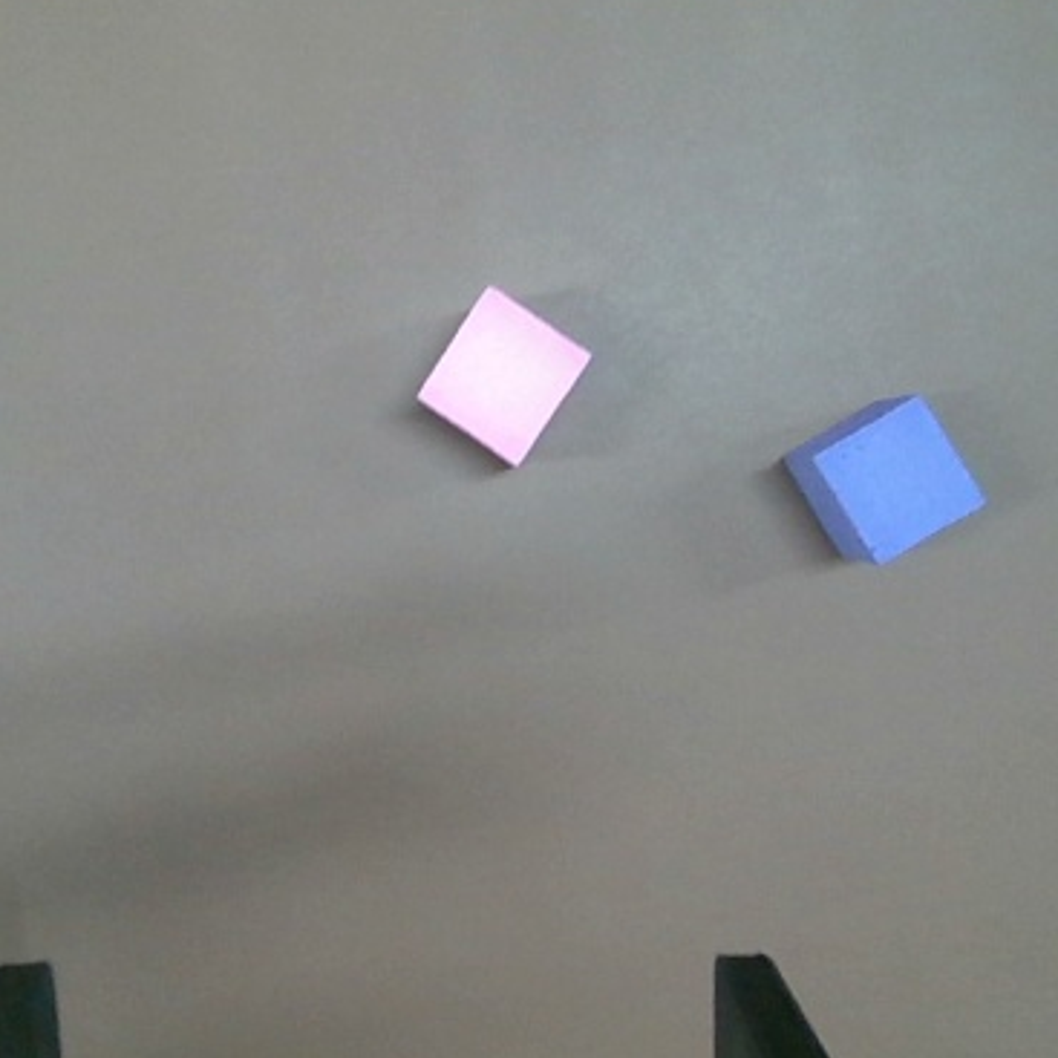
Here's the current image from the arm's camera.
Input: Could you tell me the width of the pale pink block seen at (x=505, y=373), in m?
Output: approx. 0.058 m
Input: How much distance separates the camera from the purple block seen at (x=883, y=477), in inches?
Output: approx. 20.5 in
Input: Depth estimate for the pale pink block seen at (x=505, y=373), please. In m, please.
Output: approx. 0.523 m
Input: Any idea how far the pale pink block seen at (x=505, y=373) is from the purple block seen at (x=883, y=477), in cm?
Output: approx. 18.3 cm
